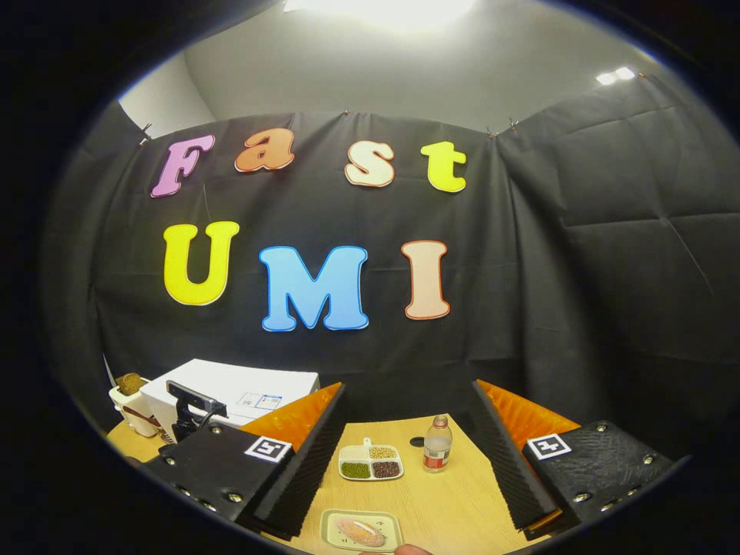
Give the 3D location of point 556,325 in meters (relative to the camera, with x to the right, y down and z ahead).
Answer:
(0.517, 0.155, 0.534)

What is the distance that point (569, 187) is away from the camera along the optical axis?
0.497 metres

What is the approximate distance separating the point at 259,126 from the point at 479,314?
3.886 feet

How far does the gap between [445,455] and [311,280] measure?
0.640m

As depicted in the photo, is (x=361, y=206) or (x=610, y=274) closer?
(x=610, y=274)

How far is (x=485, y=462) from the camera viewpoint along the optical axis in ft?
1.283

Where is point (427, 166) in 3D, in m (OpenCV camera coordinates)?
(0.203, -0.483, 0.829)

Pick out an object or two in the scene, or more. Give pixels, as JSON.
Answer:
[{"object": "pale wooden table", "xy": [445, 501]}]

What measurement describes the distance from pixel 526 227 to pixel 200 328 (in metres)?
1.142

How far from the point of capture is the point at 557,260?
0.557 m

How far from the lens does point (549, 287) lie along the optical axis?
574 millimetres

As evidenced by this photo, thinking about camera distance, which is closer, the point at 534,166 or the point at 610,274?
the point at 610,274

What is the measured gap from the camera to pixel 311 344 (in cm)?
71.7

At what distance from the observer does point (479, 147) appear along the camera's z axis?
2.810 feet

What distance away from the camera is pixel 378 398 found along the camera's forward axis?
72.7cm

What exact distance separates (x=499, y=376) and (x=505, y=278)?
400 mm

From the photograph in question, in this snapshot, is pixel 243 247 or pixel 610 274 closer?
pixel 610 274

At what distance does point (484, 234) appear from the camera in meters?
0.802
